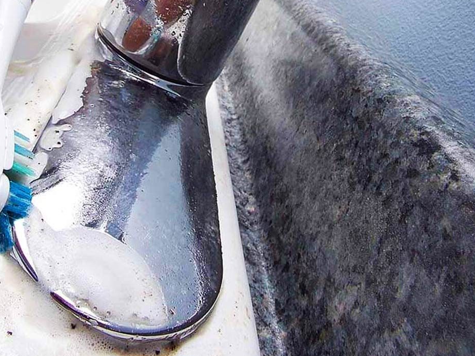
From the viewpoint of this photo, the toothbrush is 31.6 centimetres away.
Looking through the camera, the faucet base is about 30.3 centimetres away.
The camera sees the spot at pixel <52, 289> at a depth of 26.3 centimetres.
